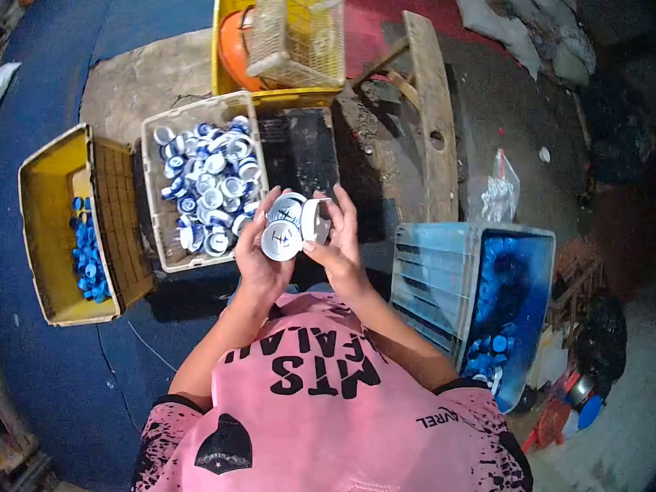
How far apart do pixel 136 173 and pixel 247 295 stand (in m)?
0.816

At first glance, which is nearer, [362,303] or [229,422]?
[229,422]

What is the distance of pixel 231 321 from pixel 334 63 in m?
0.854

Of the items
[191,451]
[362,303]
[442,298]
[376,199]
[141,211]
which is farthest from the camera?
[376,199]

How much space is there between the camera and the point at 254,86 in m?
0.763

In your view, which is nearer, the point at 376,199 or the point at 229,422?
the point at 229,422

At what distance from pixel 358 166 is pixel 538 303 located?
111.6 centimetres

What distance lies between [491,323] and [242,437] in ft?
2.779

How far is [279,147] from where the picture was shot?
86.0 cm

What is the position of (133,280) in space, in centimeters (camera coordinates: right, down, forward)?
(-63.9, 11.4, 72.3)

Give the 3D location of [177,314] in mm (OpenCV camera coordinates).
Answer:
(-857, 399, 1350)

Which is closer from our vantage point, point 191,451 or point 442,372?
point 191,451

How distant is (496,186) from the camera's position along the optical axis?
1541 millimetres

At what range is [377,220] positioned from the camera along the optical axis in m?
1.514

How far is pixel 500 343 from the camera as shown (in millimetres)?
738

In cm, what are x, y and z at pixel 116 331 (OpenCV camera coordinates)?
(-127.8, 52.7, 121.7)

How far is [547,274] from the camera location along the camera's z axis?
64.2 cm

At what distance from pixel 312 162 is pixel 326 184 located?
0.286 ft

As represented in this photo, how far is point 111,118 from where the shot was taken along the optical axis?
1.071 metres

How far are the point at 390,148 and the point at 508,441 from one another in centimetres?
149.4

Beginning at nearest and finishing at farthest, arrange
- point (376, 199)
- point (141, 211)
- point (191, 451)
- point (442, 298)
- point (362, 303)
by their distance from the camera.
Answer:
point (191, 451)
point (362, 303)
point (442, 298)
point (141, 211)
point (376, 199)

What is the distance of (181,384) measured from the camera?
0.330m

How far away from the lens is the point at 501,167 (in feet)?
5.159
